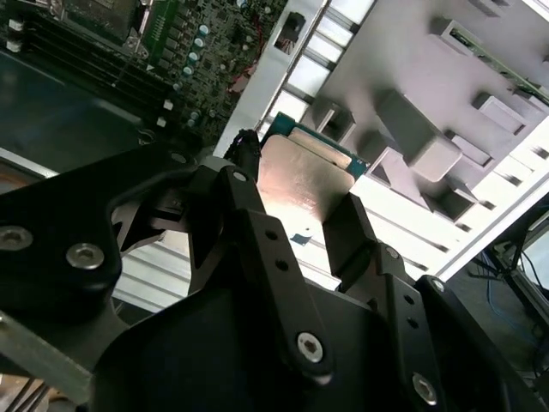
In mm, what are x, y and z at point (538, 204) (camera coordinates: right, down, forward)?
(917, 5, 1163)

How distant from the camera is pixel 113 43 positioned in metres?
0.32

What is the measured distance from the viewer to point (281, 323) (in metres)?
0.07

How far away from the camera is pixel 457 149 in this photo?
0.23 meters

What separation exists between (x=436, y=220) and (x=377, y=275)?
0.37 meters

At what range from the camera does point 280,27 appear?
6.89 inches

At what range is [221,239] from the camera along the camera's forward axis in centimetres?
9.7

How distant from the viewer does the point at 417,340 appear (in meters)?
0.08

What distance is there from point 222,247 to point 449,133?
348 mm

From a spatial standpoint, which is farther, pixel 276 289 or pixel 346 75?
pixel 346 75

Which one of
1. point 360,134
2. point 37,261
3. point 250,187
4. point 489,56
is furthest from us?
point 360,134

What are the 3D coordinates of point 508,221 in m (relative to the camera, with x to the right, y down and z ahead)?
(0.299, 0.024, 0.428)

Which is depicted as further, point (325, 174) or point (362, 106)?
point (362, 106)

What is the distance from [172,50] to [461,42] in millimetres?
267

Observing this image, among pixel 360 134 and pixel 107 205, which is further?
pixel 360 134

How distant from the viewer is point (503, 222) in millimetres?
429

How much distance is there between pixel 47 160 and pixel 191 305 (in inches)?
9.37

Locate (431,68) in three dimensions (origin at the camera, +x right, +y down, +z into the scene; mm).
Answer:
(155, -133, 332)

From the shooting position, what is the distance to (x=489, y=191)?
1.336 feet

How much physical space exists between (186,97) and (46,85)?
0.13 meters

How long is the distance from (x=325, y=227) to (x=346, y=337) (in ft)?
0.28

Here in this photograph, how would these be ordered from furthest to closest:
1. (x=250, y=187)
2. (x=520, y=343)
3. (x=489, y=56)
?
(x=520, y=343) → (x=489, y=56) → (x=250, y=187)

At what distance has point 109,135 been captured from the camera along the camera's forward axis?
0.32m
